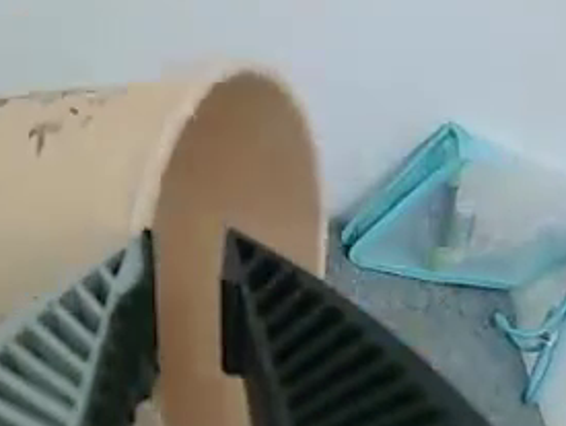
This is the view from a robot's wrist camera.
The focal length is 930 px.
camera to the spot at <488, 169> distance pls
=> 688 millimeters
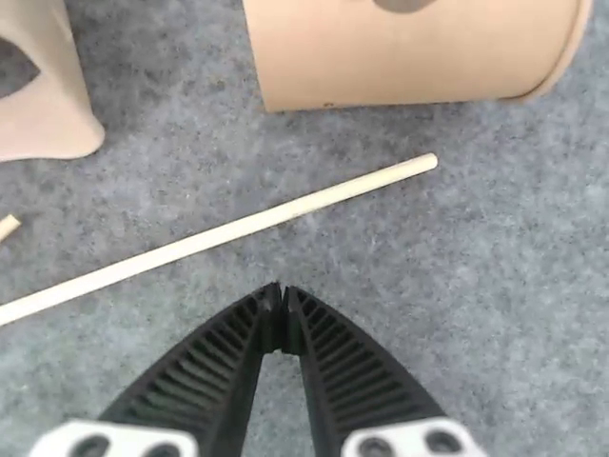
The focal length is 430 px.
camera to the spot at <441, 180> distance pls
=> 163 millimeters
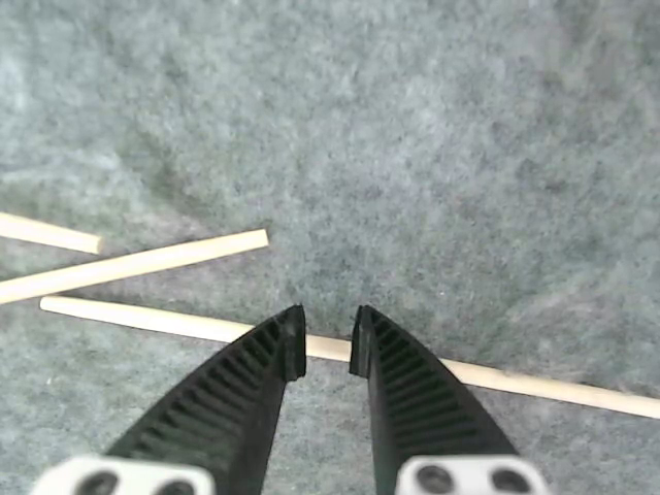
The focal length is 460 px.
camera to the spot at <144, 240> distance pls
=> 126 millimeters
